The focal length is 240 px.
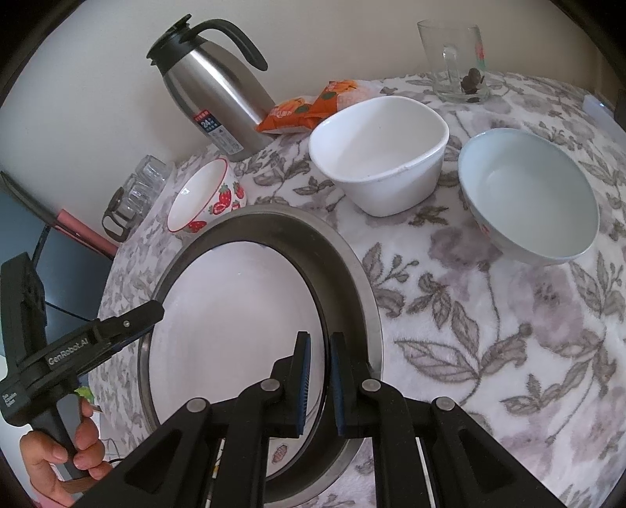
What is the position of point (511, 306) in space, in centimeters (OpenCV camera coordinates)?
(13.3, 2.1, 12.5)

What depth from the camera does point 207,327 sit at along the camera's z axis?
195 mm

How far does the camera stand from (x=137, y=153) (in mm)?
517

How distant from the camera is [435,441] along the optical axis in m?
0.06

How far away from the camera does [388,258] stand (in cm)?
18.1

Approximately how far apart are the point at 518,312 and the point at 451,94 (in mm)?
274

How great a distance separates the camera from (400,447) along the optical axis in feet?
0.16

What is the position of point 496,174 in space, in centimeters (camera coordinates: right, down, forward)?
(14.0, -8.0, 13.8)

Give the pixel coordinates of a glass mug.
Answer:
[457, 63]

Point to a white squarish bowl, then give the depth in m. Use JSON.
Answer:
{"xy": [379, 152], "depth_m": 0.227}

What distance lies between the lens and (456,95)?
0.665ft

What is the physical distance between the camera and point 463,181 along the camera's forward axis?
0.12m

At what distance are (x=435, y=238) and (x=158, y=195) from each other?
60.9 centimetres

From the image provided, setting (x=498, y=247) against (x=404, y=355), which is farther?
(x=404, y=355)

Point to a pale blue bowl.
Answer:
(527, 199)

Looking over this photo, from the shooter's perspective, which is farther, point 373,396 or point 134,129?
point 134,129

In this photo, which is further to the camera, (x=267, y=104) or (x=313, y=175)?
(x=267, y=104)

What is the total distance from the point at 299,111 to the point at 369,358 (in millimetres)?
326

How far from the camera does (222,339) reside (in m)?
0.19

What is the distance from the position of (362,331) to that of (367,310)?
0.035ft
